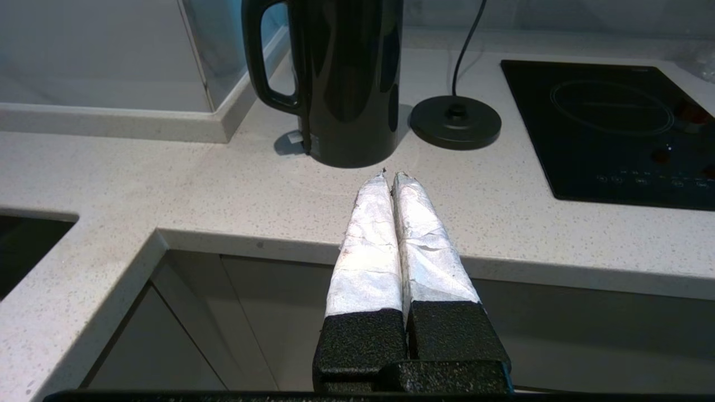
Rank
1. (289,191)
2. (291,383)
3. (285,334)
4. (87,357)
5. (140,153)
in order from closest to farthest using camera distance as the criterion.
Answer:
(87,357), (289,191), (140,153), (285,334), (291,383)

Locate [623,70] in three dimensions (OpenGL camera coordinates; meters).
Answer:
(0.524, 0.277, -0.714)

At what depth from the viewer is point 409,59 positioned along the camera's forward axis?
2.604 ft

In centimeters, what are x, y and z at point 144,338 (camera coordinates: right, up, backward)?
(-28.3, -17.0, -47.1)

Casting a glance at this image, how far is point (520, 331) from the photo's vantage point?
52.3cm

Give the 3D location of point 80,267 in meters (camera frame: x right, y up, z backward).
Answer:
(-0.310, -0.065, -0.397)

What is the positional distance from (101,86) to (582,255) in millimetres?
682

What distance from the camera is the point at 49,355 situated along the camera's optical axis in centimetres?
32.7

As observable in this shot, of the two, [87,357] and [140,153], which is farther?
[140,153]

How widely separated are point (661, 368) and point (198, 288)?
726 millimetres

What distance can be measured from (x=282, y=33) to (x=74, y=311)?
0.66 metres

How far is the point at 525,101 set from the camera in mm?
626

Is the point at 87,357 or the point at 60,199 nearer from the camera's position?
the point at 87,357

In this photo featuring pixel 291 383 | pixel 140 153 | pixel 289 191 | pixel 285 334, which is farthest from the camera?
pixel 291 383

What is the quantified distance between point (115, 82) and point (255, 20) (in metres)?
0.31

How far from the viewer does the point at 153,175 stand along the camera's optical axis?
1.678 ft

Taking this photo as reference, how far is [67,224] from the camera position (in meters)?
0.47

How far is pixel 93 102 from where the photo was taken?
55.4 cm

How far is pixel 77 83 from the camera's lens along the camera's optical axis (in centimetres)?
53.5

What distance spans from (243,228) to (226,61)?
302mm

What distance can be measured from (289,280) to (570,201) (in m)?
0.38

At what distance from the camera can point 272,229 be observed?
429 mm

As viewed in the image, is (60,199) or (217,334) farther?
(217,334)
